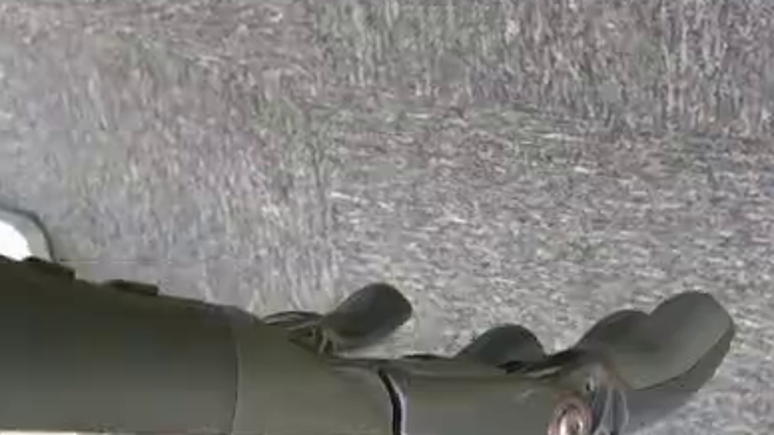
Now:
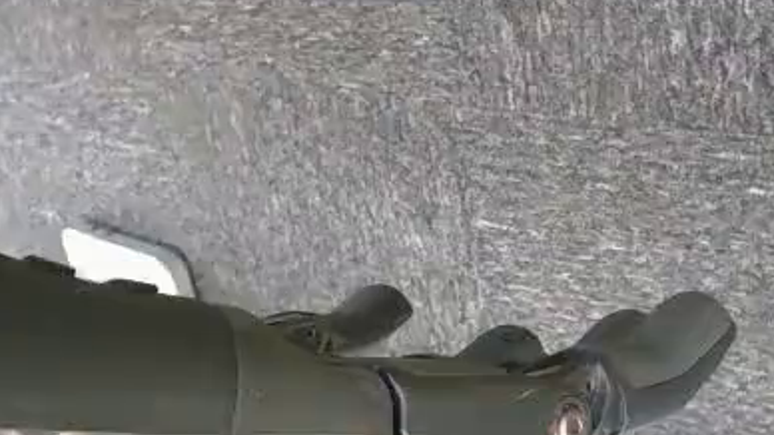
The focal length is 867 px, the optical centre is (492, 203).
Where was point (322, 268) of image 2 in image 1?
[181, 237]
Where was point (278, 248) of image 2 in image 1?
[137, 217]
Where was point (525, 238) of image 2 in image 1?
[376, 210]
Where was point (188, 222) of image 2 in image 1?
[45, 189]
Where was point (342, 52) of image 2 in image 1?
[200, 26]
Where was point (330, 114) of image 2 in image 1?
[189, 86]
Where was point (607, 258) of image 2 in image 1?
[450, 229]
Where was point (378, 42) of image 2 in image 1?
[235, 18]
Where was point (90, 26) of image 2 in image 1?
out of view
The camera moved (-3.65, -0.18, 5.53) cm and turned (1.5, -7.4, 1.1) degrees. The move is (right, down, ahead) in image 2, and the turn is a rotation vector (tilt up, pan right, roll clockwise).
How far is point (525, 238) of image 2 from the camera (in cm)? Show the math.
Match in image 1: (376, 210)
Lens distortion: small
With the camera's turn undone = (376, 210) rotated by (-1.5, 7.4, -1.1) degrees = (489, 234)
Parallax in x = 489 - 525 = -36 px
Pixels from centre = 489 - 492 = -3 px
Depth = (focal length · move right - pixels from centre · move ahead) / parallax = (867 · (-3.65) - (-3) · 5.53) / (-36) = (-3164.55 - (-16.59)) / (-36) = -3147.96 / (-36) = 87.4 cm
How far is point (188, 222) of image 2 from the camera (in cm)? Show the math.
Match in image 1: (45, 189)
Lens distortion: small
With the camera's turn undone = (45, 189) rotated by (-1.5, 7.4, -1.1) degrees = (179, 219)
Parallax in x = 179 - 188 = -9 px, too small to triangulate
Depth ≈ 118.6 cm
